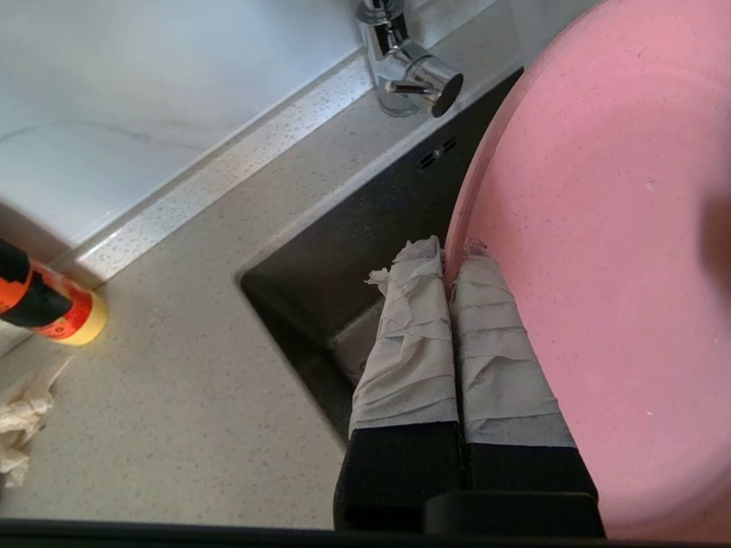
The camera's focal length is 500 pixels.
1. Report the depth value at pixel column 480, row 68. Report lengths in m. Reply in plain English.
Pixel column 480, row 68 sits 0.549 m from the camera.
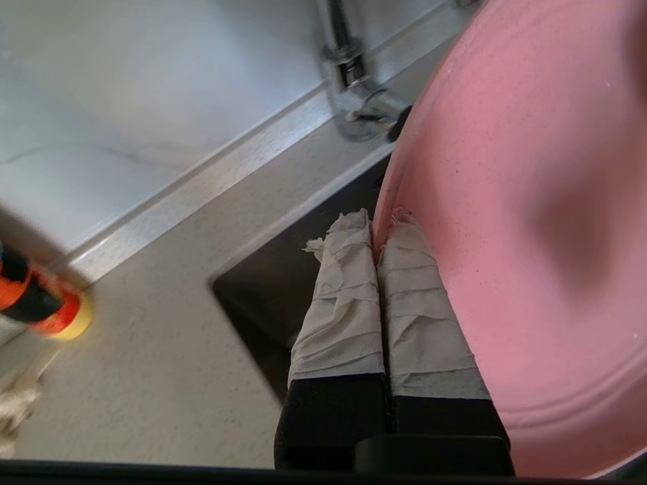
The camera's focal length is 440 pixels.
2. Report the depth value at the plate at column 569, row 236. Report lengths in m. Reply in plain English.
The plate at column 569, row 236 sits 0.176 m from the camera.
